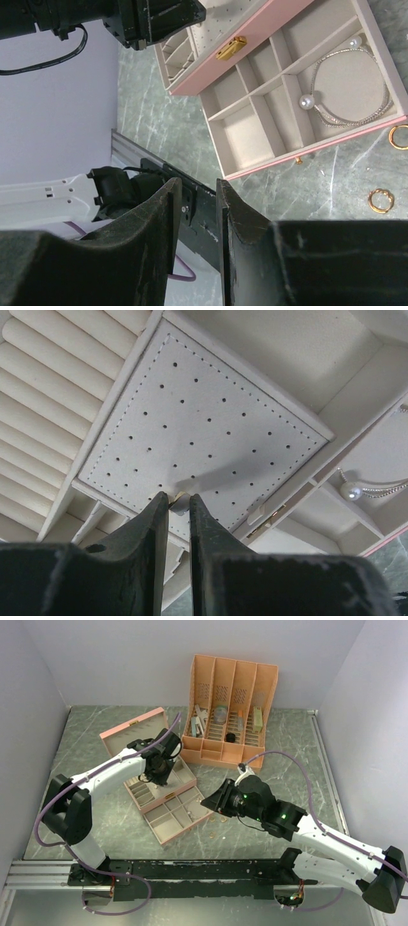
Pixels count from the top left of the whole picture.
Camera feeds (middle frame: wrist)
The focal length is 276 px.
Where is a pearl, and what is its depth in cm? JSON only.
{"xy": [350, 492], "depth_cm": 20.9}
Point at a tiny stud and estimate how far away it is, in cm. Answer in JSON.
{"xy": [180, 505], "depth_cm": 15.6}
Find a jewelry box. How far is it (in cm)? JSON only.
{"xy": [362, 348], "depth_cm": 14.1}
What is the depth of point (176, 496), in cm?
16.0
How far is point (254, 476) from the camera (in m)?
0.15
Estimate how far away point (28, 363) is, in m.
0.14
